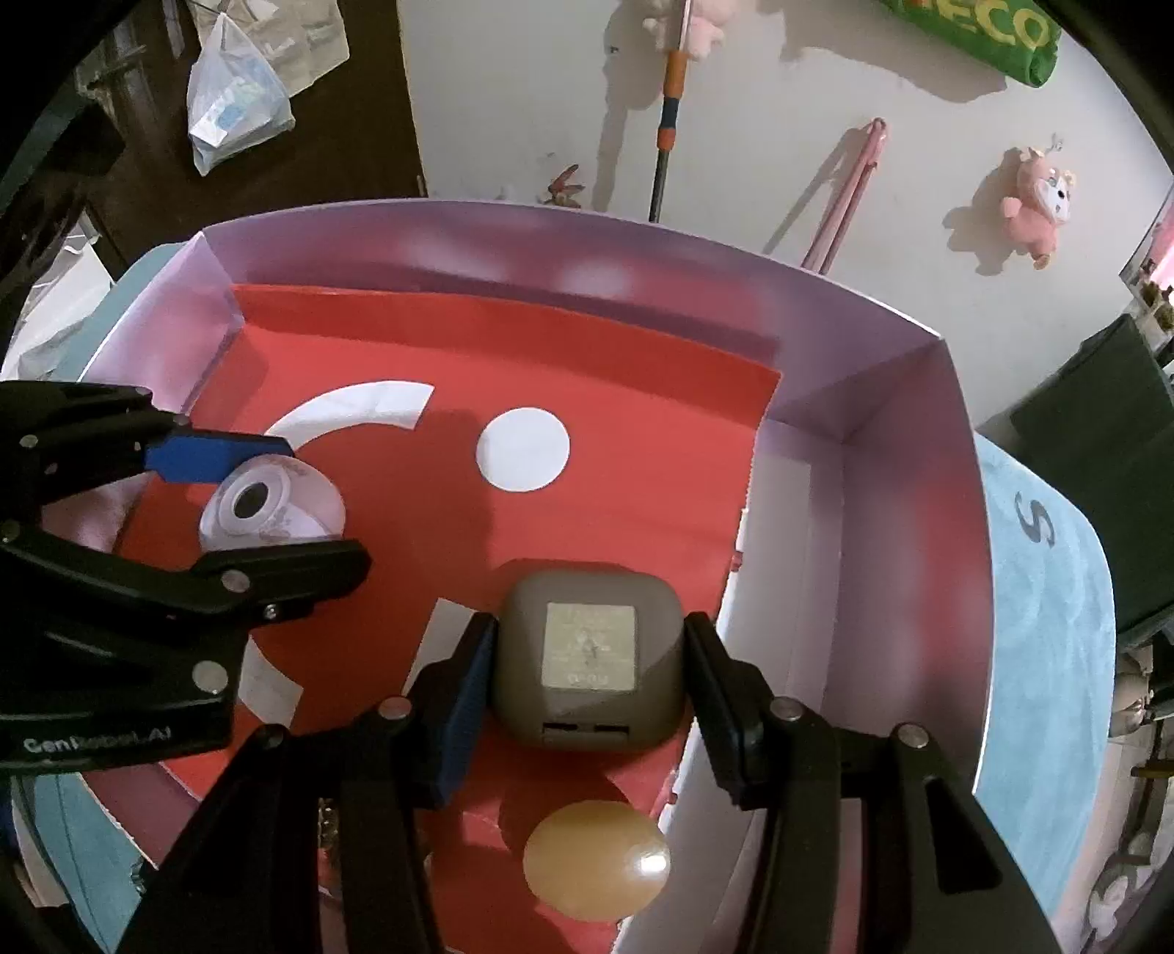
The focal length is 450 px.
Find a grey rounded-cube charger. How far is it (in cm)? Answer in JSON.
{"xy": [588, 660], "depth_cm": 10.4}
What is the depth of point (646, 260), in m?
0.116
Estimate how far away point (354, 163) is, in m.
0.706
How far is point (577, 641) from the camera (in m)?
0.106
